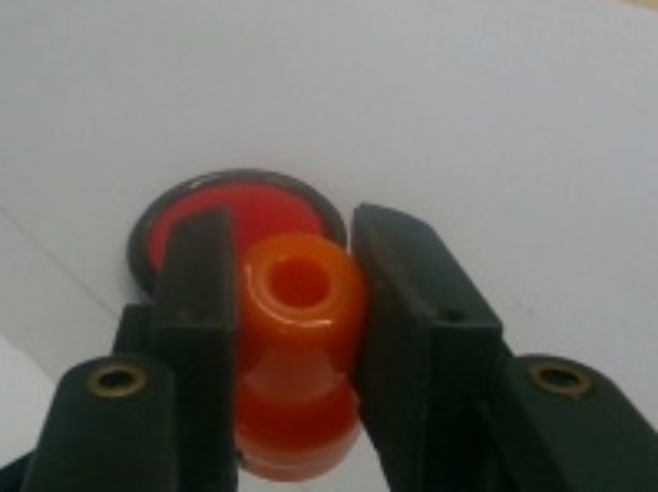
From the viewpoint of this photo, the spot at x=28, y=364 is 20.2 cm away.
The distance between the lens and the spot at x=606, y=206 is 25.8 cm.
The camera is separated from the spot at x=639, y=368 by 20.6 cm.
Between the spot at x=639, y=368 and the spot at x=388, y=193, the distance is 9.8 cm.
